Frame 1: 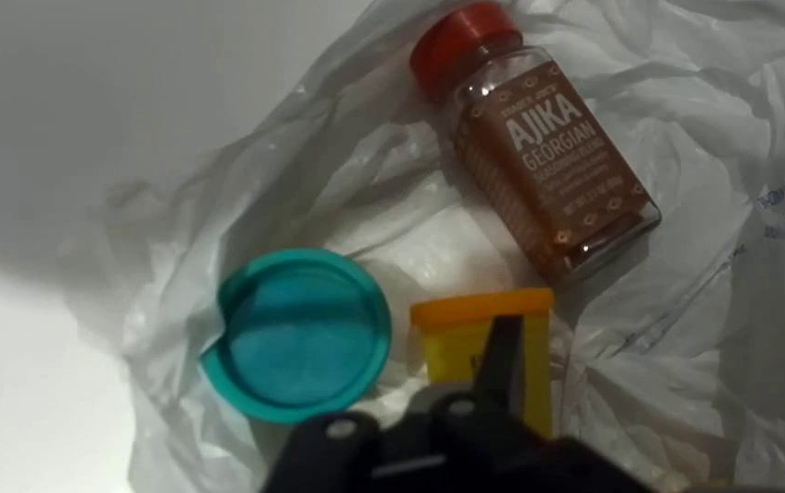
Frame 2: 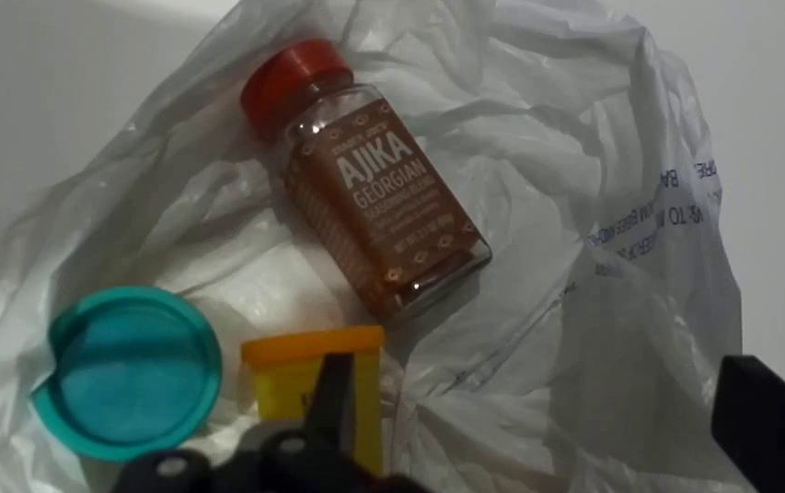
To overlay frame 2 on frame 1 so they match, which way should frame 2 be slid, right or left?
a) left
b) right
b) right
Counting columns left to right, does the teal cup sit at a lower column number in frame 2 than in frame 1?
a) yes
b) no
a) yes
